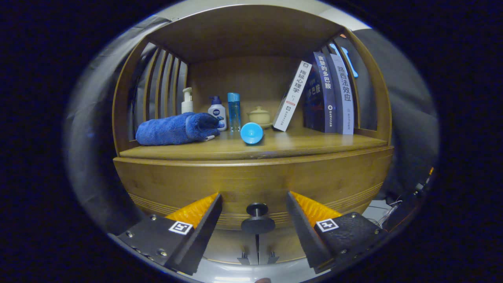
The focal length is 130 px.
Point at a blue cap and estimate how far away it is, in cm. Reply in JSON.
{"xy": [252, 132], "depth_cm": 17.4}
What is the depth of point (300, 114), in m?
0.464
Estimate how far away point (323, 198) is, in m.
0.151
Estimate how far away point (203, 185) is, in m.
0.140
